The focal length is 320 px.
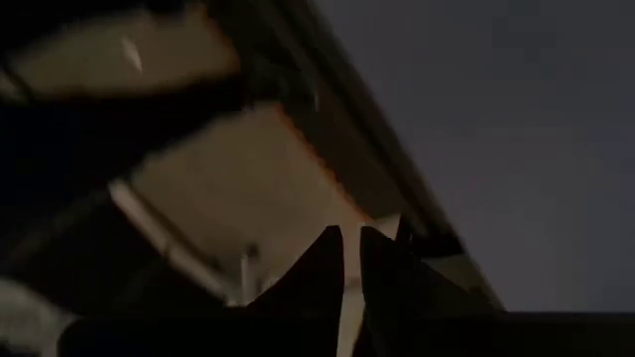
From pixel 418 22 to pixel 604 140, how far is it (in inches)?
3.26

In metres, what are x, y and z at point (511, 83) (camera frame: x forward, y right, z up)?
(0.118, 0.072, 0.036)

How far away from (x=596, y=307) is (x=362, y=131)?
159 mm

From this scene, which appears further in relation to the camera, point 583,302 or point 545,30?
point 583,302

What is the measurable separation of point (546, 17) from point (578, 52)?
0.017 meters

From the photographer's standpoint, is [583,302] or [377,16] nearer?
[377,16]

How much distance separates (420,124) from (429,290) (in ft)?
0.303

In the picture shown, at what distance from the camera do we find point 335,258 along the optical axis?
0.255 ft

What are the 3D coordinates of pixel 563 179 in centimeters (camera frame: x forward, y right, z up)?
(13.4, 10.3, 0.0)

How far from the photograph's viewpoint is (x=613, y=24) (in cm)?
9.9

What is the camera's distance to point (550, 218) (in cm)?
14.7

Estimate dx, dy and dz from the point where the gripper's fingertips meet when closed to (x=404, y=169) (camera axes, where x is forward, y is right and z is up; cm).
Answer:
(4.8, 3.2, 2.4)

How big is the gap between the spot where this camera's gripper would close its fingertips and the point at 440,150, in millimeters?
65

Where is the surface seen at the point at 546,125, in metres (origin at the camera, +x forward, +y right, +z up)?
(0.123, 0.088, 0.021)

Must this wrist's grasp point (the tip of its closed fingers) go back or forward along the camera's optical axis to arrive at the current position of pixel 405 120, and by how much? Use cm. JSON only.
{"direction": "forward", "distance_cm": 3.2}

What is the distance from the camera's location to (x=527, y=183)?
0.461 feet

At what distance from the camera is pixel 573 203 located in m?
0.139

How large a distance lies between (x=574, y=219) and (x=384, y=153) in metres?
0.090

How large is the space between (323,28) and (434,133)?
0.064 meters

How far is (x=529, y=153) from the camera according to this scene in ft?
0.433

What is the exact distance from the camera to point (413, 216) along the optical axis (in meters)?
0.174

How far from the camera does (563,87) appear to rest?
0.372 ft

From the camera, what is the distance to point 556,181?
13.5cm

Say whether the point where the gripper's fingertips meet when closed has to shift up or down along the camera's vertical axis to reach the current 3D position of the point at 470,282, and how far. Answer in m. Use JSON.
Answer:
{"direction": "down", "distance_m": 0.042}
